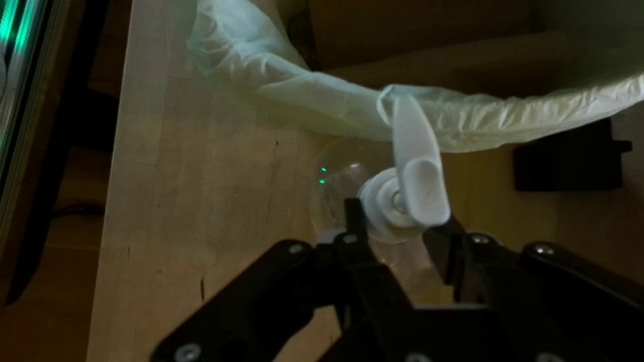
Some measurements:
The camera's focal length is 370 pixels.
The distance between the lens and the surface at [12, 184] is 469 mm.
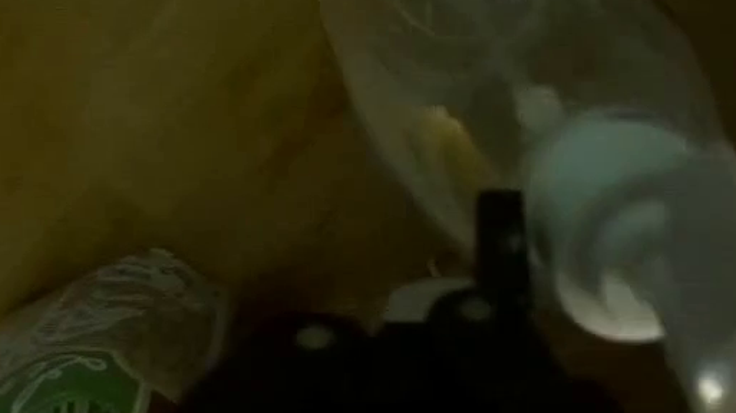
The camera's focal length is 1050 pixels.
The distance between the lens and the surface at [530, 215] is 176 mm.
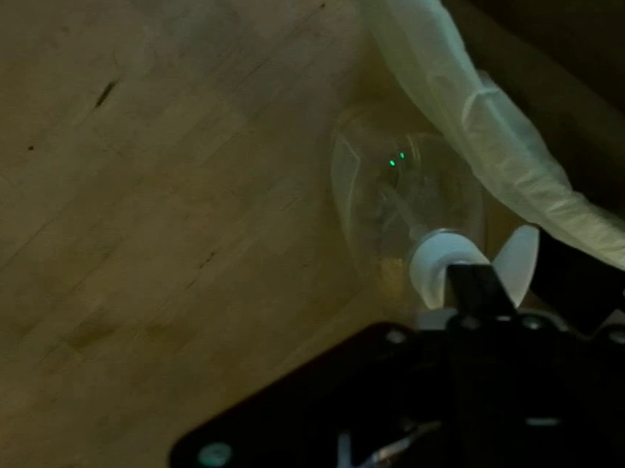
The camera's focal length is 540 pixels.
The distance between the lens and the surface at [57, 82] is 395 mm.
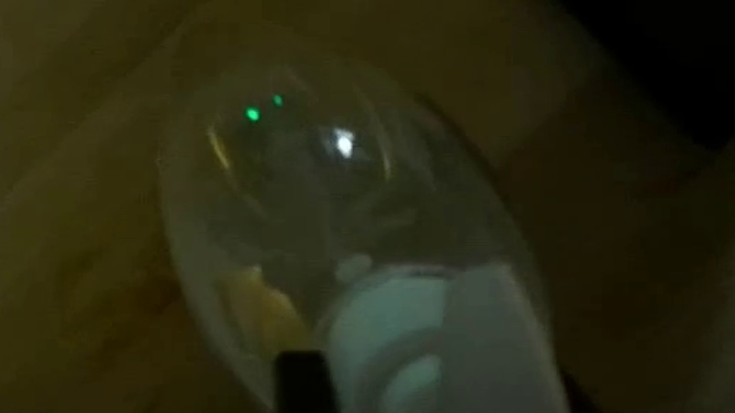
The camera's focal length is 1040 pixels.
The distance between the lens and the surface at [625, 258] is 426 mm.
